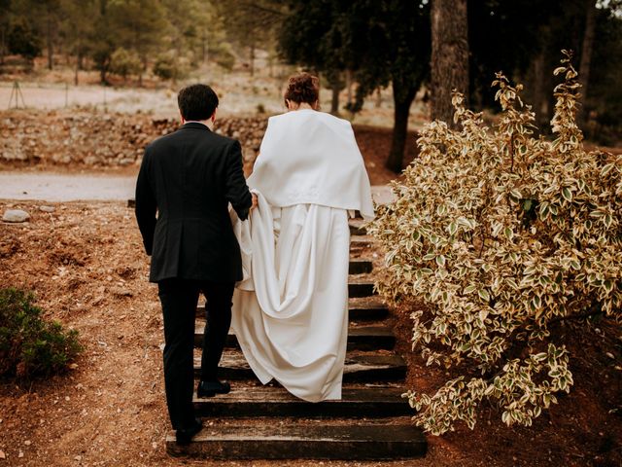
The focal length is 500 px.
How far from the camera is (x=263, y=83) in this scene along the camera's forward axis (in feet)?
128

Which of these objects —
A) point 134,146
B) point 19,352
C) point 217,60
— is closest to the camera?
point 19,352

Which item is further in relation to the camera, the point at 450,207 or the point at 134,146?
the point at 134,146

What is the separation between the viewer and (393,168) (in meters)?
13.9

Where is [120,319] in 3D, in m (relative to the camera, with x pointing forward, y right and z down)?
(4.73, -1.81, 0.82)

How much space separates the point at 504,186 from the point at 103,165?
38.4ft

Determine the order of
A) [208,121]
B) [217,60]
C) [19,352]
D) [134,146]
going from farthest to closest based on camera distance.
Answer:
1. [217,60]
2. [134,146]
3. [19,352]
4. [208,121]

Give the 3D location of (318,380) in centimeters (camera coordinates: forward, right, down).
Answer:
(361, 5, 107)

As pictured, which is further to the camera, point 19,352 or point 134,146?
point 134,146

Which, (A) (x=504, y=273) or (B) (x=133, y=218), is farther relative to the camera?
(B) (x=133, y=218)

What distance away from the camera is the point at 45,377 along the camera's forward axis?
3.97 metres

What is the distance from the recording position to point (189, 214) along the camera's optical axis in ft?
10.3

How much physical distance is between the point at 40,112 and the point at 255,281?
13.0 metres

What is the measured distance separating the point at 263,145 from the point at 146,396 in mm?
2169

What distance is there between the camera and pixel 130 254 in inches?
217

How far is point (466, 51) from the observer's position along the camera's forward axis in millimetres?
6543

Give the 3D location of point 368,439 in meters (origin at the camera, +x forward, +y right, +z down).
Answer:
(3.51, 0.41, 1.44)

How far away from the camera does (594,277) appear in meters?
3.07

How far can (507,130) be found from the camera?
3.63 metres

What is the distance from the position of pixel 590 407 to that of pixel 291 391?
2718mm

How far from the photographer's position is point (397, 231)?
4.27 m

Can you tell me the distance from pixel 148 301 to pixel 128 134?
980 cm

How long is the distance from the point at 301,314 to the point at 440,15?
4840 mm
